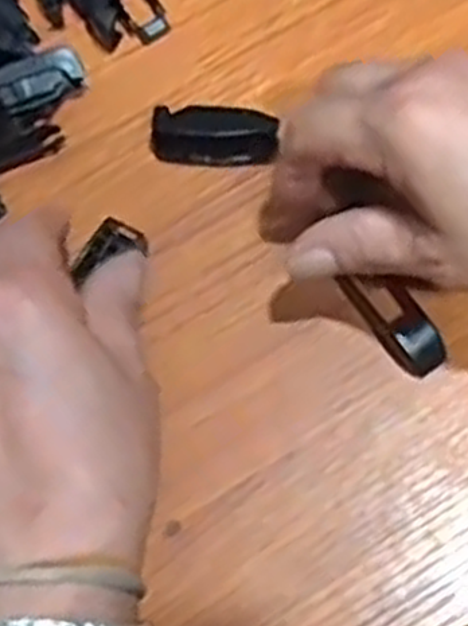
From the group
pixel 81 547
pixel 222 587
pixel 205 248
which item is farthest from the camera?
pixel 205 248

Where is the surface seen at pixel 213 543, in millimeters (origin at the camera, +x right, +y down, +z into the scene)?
(-8, 83, 365)

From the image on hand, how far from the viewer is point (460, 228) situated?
0.308 metres

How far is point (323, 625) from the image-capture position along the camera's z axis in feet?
1.148

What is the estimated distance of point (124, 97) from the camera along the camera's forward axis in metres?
0.425

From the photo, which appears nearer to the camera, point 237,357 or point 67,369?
point 67,369

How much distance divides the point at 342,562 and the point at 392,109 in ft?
0.517

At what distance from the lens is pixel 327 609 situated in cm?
35.2

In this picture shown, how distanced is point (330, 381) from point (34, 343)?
0.418 feet

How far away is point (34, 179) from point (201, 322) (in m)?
0.090

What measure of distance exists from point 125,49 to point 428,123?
0.170 m

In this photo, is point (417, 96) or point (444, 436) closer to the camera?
point (417, 96)

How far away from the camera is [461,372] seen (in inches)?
14.86

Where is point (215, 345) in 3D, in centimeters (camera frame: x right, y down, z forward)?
(-0.7, 1.3, 39.0)

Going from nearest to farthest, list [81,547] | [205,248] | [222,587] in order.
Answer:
[81,547]
[222,587]
[205,248]

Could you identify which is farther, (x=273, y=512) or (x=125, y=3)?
(x=125, y=3)

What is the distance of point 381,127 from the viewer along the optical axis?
31.3 centimetres

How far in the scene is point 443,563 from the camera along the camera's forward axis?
35.5 cm

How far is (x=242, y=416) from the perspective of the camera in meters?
0.381

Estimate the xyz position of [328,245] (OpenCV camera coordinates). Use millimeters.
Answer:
(32, -23, 346)

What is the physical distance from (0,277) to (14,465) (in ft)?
0.185

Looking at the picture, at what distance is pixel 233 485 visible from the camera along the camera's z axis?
0.373 m

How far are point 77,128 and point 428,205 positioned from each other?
17.2cm
